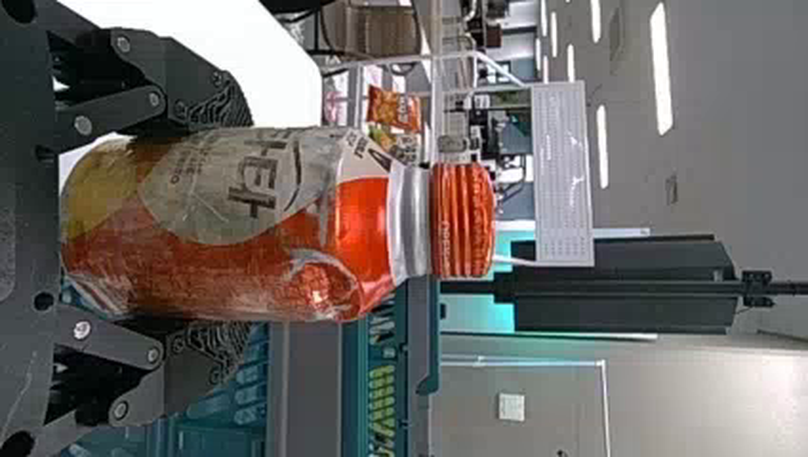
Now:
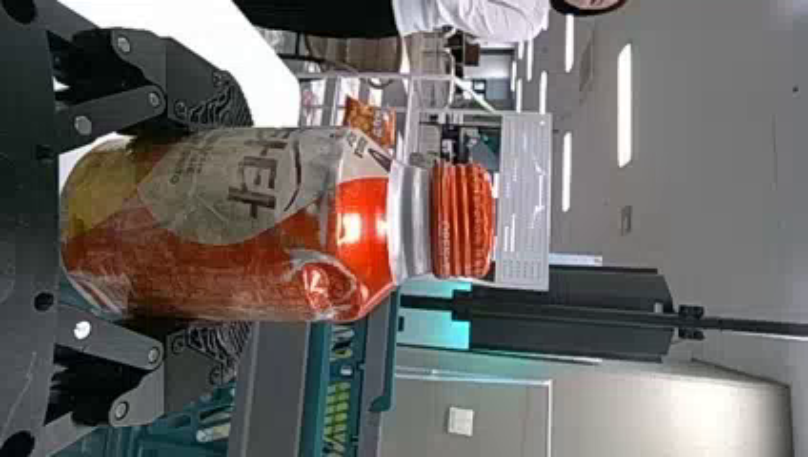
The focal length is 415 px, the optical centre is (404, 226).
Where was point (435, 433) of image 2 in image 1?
[486, 420]
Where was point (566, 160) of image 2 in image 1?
[602, 134]
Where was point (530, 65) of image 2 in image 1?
[555, 40]
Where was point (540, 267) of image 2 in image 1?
[583, 243]
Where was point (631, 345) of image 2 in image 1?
[690, 318]
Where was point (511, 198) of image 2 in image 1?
[546, 176]
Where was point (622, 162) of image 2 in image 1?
[662, 130]
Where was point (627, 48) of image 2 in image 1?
[660, 9]
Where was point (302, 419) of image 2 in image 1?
[343, 396]
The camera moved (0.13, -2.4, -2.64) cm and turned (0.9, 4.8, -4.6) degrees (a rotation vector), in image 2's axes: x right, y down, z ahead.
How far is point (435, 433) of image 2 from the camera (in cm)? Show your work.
Same point in image 1: (486, 420)
Lens distortion: small
Without the rotation = (486, 420) rotated by (-0.9, -4.8, 4.6) degrees = (435, 430)
Shift in y = 430 - 433 = -3 px, too small to triangulate
Depth ≈ 216.1 cm
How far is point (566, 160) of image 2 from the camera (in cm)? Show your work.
Same point in image 1: (602, 134)
Lens distortion: small
Without the rotation = (602, 134) rotated by (-0.9, -4.8, 4.6) degrees = (567, 158)
Shift in y = 158 - 160 = -2 px, too small to triangulate
Depth ≈ 609.0 cm
